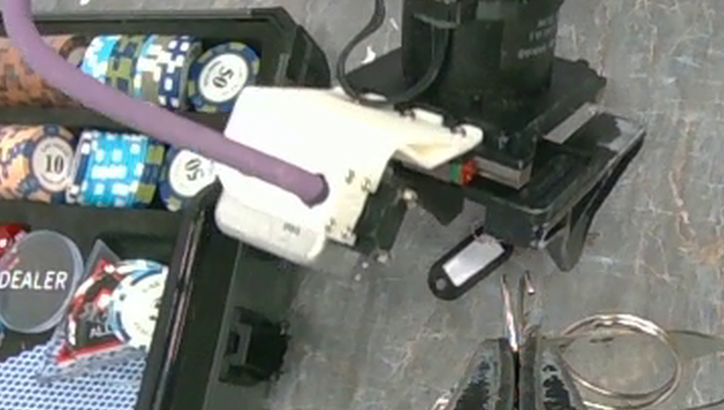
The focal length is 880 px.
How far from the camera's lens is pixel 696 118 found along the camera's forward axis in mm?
407

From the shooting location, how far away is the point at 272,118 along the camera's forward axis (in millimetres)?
286

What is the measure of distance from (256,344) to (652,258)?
0.612ft

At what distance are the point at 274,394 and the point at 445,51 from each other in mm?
225

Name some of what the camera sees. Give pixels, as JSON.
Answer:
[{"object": "keyring", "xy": [621, 358]}]

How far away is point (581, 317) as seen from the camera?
1.318 ft

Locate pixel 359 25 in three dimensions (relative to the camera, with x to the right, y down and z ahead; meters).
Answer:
(0.001, -0.099, 0.501)

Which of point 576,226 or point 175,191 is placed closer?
point 576,226

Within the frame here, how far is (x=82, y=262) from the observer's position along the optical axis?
452 millimetres

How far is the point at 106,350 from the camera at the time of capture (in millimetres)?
423

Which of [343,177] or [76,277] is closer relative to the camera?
[343,177]

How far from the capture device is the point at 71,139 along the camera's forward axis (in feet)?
1.591

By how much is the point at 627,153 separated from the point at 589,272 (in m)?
0.076

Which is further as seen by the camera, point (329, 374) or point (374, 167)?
point (329, 374)

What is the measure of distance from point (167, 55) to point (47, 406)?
173 mm

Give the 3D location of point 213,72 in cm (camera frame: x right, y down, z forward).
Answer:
(-7.1, -6.6, 46.2)

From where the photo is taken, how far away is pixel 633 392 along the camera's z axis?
0.381 metres

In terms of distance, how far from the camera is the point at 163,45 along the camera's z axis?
0.461 meters
